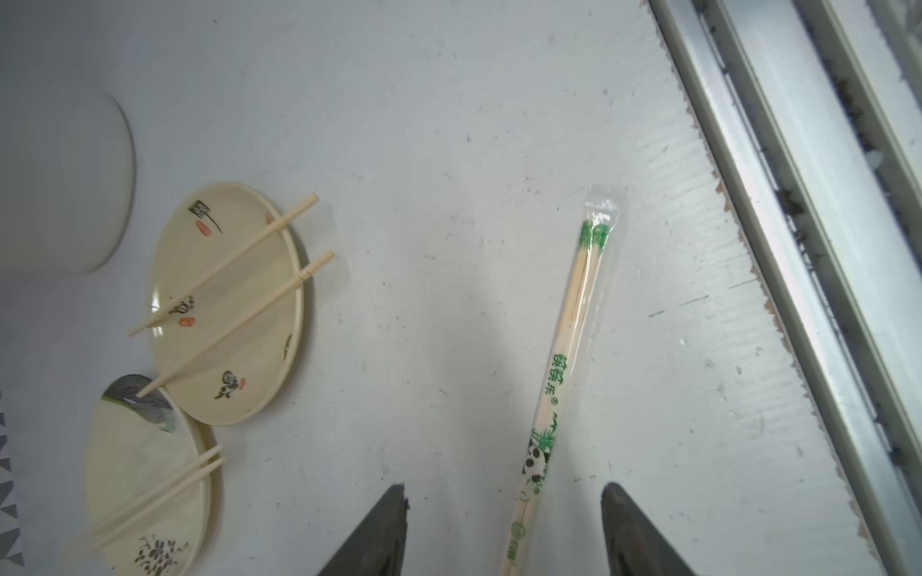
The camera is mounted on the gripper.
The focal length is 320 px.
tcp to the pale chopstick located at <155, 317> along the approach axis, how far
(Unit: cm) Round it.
Estimated 15 centimetres.
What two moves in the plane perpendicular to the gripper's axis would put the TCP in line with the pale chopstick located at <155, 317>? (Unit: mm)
Shift 248 millimetres left and 23 millimetres down.
